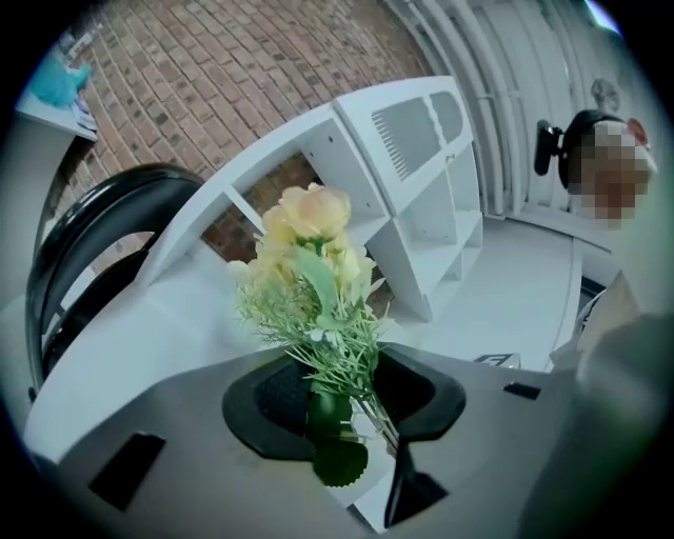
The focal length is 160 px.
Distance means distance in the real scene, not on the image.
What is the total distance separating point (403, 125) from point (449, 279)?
83.3cm

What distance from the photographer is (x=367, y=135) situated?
0.874 feet

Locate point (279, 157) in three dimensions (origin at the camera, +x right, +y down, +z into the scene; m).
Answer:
(-0.141, -0.255, 0.314)

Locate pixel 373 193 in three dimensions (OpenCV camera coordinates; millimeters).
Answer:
(76, -172, 345)

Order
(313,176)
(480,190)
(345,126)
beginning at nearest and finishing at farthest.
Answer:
1. (345,126)
2. (313,176)
3. (480,190)

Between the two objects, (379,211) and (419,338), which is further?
(419,338)

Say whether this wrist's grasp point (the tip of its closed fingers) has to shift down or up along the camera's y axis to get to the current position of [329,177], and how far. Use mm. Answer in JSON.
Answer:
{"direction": "up", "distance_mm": 319}

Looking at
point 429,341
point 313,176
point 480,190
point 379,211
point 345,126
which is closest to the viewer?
point 345,126

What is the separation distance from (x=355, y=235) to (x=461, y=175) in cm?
73.7

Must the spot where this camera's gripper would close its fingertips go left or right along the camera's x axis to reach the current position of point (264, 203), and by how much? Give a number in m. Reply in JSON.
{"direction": "left", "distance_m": 0.264}

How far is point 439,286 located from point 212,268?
1.070 metres

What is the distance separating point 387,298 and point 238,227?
88.9cm

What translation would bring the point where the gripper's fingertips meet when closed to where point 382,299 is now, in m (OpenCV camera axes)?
(0.260, 0.150, 0.863)

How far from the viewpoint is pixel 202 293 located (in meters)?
0.323

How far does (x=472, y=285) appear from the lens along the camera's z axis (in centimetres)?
75.7

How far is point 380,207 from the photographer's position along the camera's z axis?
1.211 ft

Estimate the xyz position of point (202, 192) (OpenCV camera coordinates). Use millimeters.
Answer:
(-213, -117, 188)

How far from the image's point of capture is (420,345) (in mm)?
717

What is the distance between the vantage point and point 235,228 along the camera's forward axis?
47.4cm

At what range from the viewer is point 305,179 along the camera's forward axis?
1.733 feet

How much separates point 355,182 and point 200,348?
485mm

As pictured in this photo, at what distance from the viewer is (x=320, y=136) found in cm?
30.3

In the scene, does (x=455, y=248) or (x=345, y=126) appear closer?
(x=345, y=126)

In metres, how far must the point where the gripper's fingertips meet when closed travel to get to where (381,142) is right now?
0.378

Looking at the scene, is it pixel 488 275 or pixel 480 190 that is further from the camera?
pixel 480 190

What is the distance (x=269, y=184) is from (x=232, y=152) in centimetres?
16.5

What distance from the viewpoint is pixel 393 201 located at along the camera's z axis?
13.97 inches
